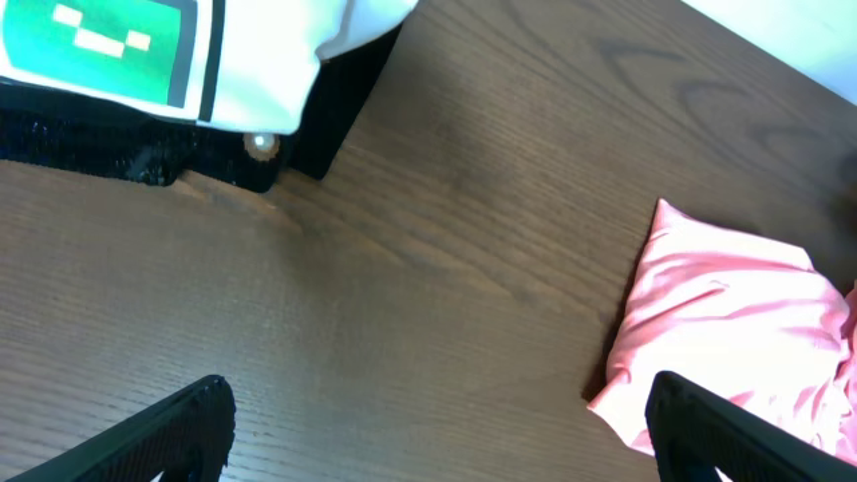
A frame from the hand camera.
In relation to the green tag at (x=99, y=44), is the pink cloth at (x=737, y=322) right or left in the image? right
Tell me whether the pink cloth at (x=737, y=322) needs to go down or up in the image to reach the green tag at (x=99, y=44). up
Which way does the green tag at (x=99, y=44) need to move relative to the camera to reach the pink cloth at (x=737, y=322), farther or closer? farther
